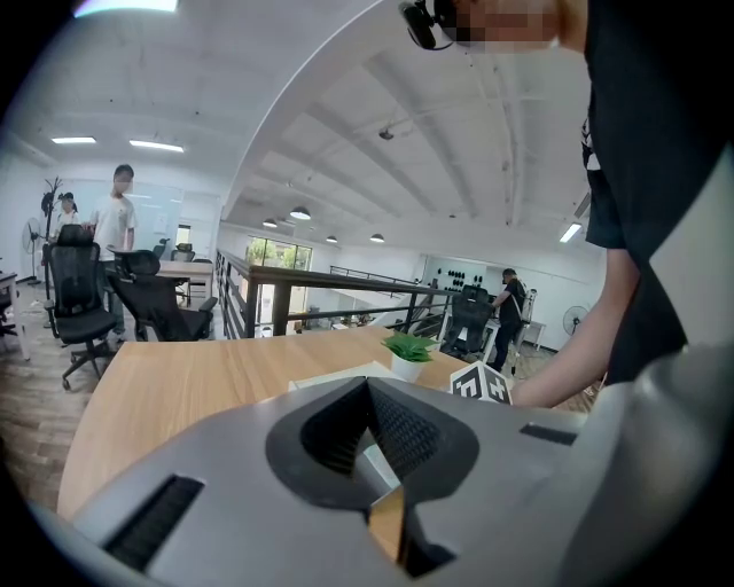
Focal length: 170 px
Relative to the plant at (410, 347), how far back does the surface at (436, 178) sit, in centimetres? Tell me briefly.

Looks like 345 cm.

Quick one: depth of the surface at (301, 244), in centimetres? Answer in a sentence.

I'd say 613 cm.

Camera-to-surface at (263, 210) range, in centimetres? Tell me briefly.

Around 565 cm.

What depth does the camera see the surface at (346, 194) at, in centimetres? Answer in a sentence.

Its depth is about 548 cm.

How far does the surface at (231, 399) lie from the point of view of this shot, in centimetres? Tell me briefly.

Close to 30 cm.

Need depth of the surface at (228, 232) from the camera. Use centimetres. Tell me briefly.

Somewhere near 503 cm.

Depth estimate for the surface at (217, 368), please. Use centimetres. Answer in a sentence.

I'd estimate 37 cm.

